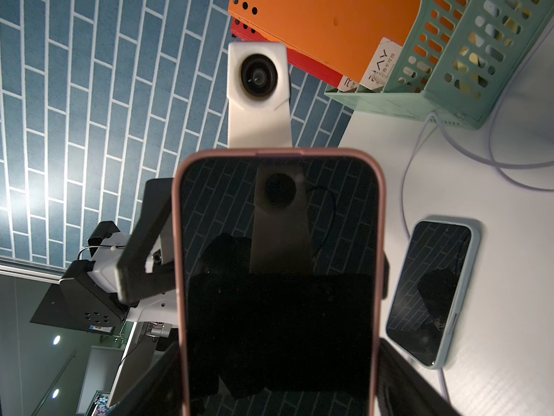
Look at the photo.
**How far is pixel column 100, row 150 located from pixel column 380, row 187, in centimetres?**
Approximately 65.7 cm.

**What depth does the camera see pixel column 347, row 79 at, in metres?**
Approximately 0.422 m.

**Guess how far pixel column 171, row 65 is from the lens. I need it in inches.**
Approximately 19.8 in.

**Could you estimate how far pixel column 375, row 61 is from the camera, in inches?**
Approximately 13.6 in.

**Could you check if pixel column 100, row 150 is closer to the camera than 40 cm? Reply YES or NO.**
NO.

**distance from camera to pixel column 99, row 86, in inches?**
Approximately 19.6 in.

